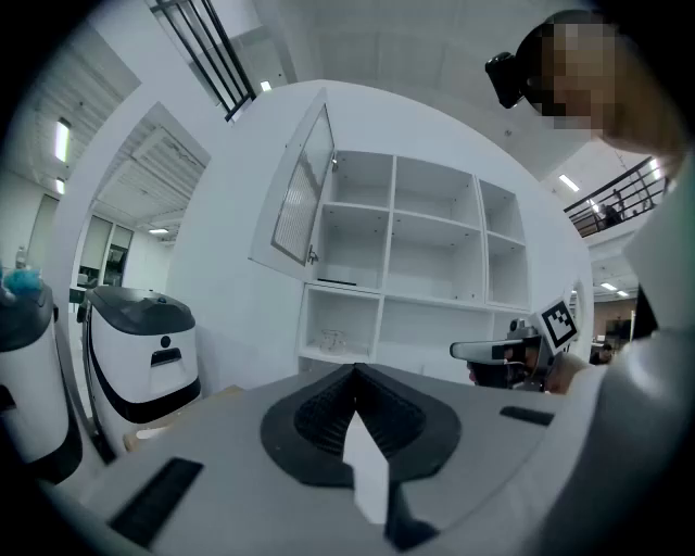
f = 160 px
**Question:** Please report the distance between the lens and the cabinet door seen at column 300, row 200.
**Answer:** 0.430 m

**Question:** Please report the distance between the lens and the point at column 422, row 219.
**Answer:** 0.598 m

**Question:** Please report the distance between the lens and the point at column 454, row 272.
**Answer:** 0.746 m

